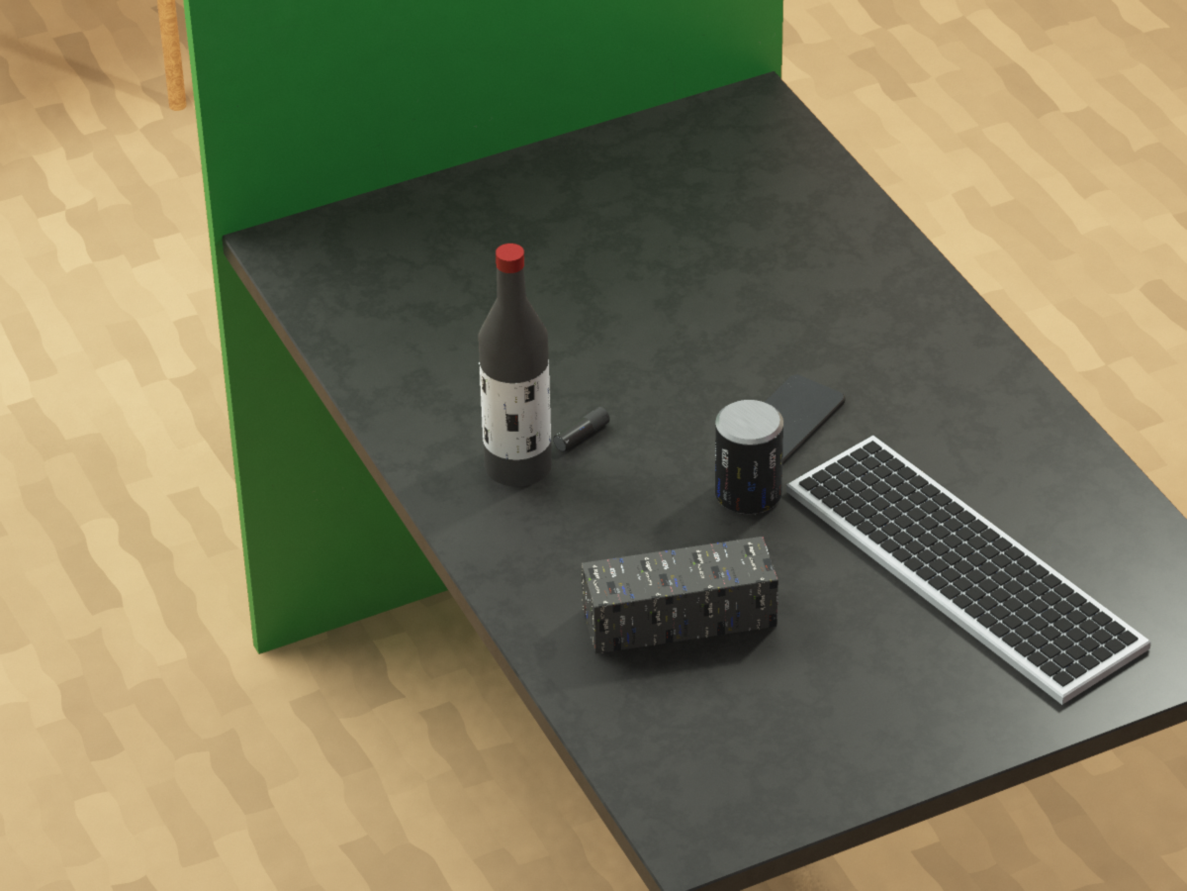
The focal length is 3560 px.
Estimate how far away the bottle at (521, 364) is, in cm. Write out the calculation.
Physical size ~ 7.4 cm
Edges: (480, 366), (548, 364)
Size in the image = sqrt((548 - 480)**2 + (366 - 364)**2) = 68 px
Distance from the camera = focal length * physical size / size in the image = 3560 * 7.4 / 68 = 387.4 cm
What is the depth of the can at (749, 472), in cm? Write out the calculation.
Physical size ~ 12.6 cm
Edges: (749, 400), (749, 514)
Size in the image = 514 - 400 = 114 px
Distance from the camera = focal length * physical size / size in the image = 3560 * 12.6 / 114 = 393.5 cm
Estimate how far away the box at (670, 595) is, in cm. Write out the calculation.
Physical size ~ 20.8 cm
Edges: (582, 609), (777, 580)
Size in the image = sqrt((777 - 582)**2 + (609 - 580)**2) = 197 px
Distance from the camera = focal length * physical size / size in the image = 3560 * 20.8 / 197 = 375.9 cm
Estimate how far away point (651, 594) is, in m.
3.737
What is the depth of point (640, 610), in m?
3.740
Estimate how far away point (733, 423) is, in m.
3.880
